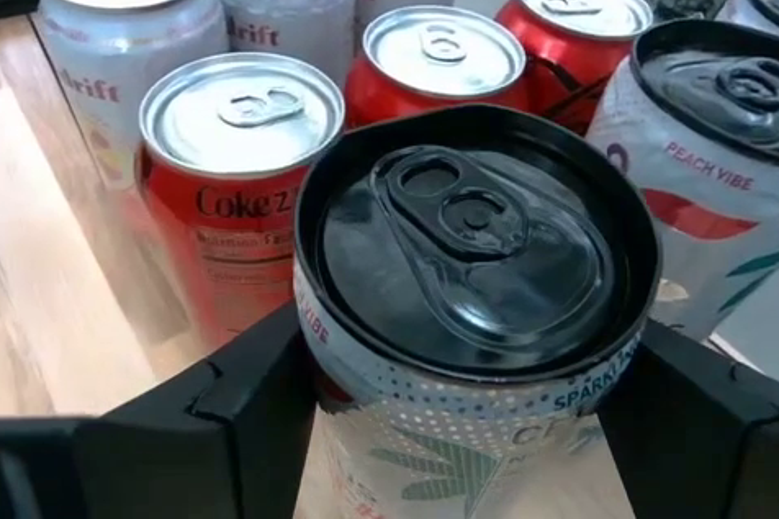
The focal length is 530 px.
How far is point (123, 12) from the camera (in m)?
0.18
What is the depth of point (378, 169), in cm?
8.8
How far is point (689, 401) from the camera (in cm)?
7.0
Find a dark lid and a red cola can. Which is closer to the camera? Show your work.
Dark lid: at (751, 90), depth ≈ 11.6 cm
Red cola can: at (442, 59), depth ≈ 17.1 cm
Depths: 11.6 < 17.1
Answer: dark lid
